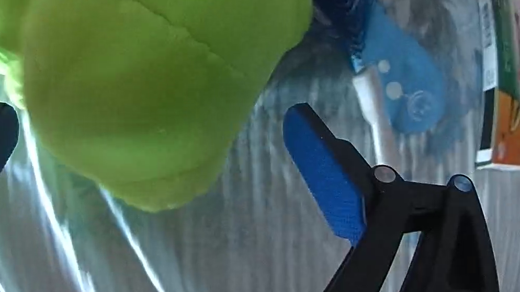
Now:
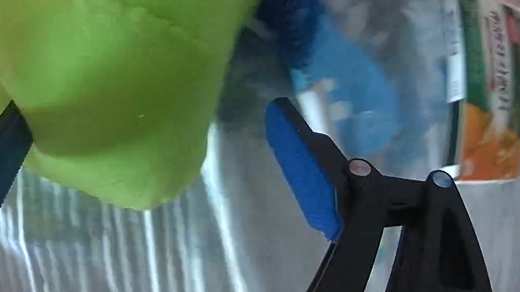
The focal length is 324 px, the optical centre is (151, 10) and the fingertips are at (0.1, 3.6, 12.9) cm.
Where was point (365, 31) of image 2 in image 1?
[411, 21]
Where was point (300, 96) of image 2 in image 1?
[354, 81]
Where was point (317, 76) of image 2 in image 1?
[369, 61]
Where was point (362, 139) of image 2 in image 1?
[412, 117]
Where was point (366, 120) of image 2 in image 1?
[416, 101]
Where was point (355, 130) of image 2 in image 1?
[405, 110]
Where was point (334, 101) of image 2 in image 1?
[388, 82]
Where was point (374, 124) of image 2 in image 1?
[422, 105]
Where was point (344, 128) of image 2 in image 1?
[396, 108]
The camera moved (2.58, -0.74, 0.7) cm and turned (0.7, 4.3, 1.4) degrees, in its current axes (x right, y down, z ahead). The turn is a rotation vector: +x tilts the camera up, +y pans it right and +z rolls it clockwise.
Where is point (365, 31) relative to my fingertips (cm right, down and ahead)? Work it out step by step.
In image 1: (411, 21)
Lens distortion: too large to triangulate
Depth by eye: about 15.7 cm
Right of the camera: about 12.4 cm
Down from the camera: about 1.2 cm
Offset = (right, down, depth) - fingertips = (12.4, 1.2, 15.7) - (0.1, 3.6, 12.9) = (12.3, -2.4, 2.8) cm
Between the fingers? no
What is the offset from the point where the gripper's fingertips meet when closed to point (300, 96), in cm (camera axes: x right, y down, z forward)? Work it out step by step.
In image 1: (354, 81)
Lens distortion: too large to triangulate
Depth by eye: about 14.3 cm
Right of the camera: about 7.3 cm
Down from the camera: about 4.2 cm
Offset = (right, down, depth) - fingertips = (7.3, 4.2, 14.3) - (0.1, 3.6, 12.9) = (7.2, 0.6, 1.4) cm
Between the fingers? no
